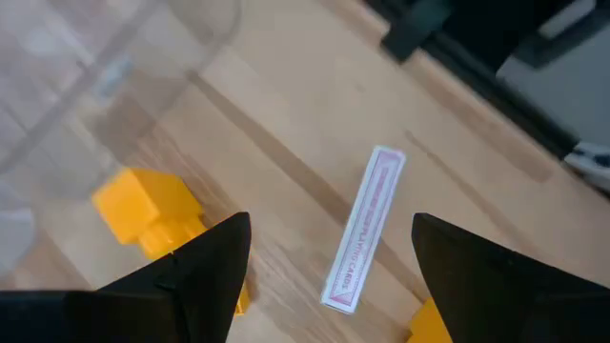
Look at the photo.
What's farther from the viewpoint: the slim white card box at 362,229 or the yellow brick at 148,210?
the slim white card box
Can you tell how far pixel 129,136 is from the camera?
~26.0 cm
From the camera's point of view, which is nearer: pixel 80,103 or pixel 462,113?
pixel 462,113
